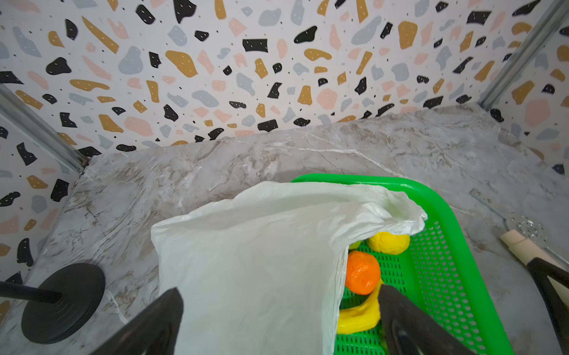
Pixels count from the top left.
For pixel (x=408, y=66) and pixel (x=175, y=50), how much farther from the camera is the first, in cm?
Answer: 10.1 centimeters
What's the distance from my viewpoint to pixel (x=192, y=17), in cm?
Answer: 37.1 centimeters
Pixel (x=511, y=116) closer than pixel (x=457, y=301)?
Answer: no
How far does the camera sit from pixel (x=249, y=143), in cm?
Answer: 54.4 centimeters
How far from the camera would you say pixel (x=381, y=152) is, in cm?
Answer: 50.3 centimeters
